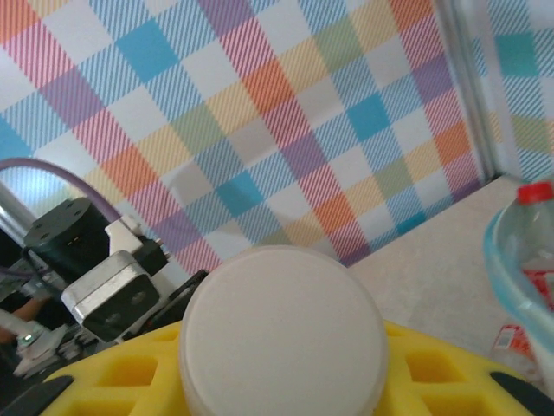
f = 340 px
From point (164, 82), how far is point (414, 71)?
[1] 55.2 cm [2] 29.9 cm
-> 1
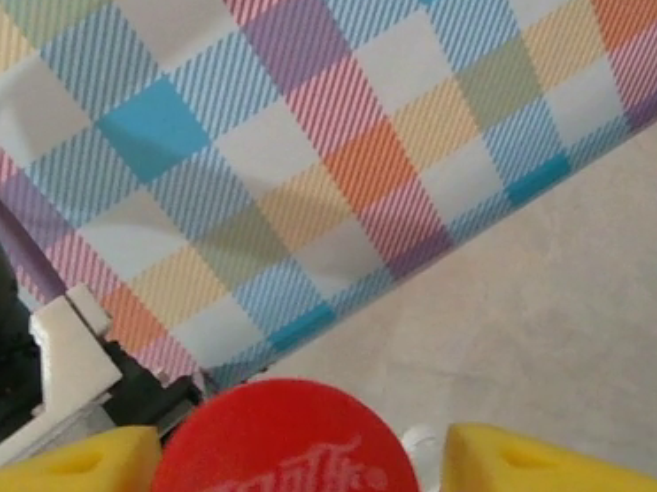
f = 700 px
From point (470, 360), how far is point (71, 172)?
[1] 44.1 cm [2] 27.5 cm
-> 1
